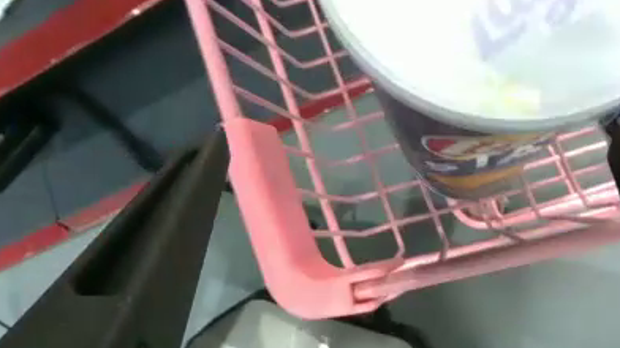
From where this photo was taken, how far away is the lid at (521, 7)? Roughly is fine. 7 cm
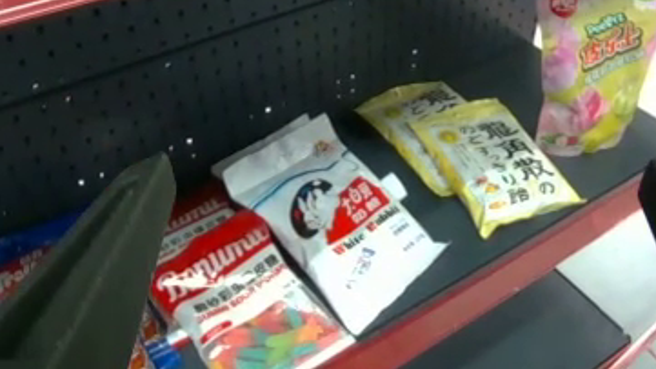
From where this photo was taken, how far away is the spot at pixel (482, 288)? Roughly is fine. 60 cm
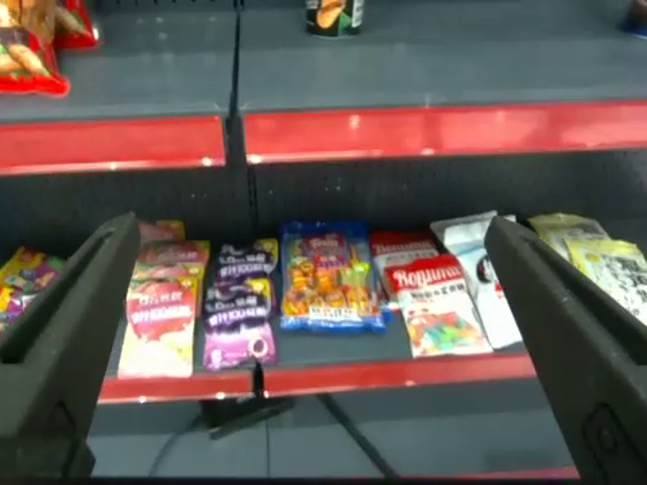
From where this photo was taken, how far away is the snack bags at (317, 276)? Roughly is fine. 73 cm
